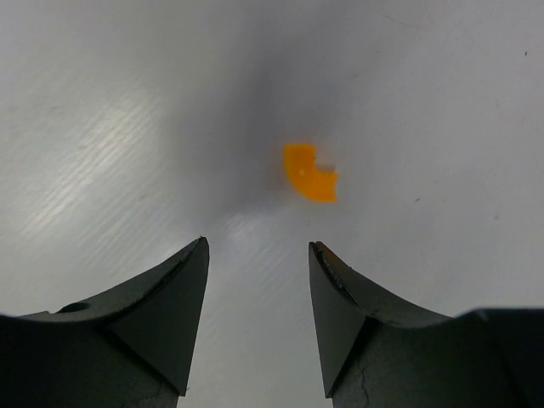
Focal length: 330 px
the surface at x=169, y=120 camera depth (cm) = 17
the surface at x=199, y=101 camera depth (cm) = 17
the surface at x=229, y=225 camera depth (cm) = 19
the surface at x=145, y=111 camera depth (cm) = 16
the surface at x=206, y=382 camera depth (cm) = 23
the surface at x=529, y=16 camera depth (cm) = 19
